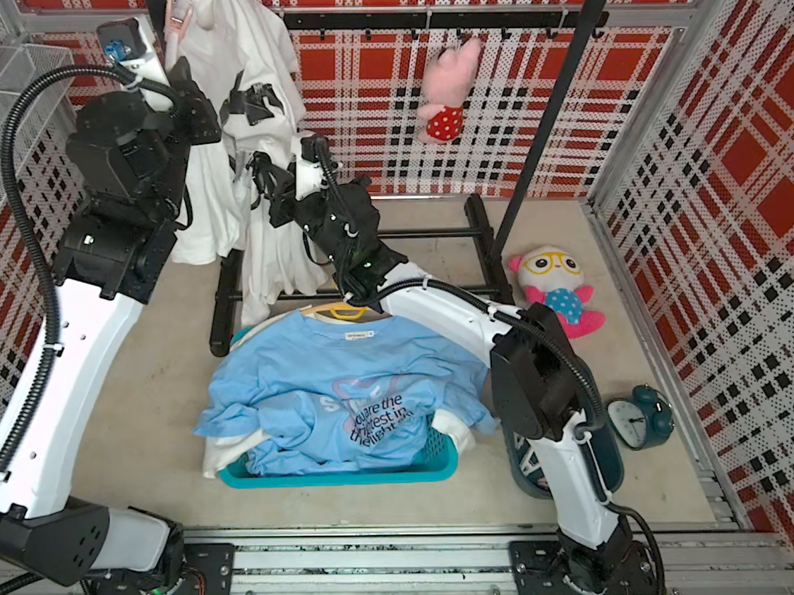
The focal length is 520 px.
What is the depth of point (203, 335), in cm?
100.4
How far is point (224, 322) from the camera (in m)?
0.992
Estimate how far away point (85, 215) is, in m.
0.468
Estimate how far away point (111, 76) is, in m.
0.456
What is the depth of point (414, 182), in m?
1.277
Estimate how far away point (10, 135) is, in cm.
45.6
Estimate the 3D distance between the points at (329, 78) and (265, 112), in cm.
28.6
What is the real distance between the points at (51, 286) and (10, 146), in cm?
13.6
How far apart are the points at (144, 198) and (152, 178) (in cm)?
2.1
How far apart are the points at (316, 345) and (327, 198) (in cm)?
31.0
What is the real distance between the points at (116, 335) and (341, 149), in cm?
83.4
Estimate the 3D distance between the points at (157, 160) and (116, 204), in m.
0.054
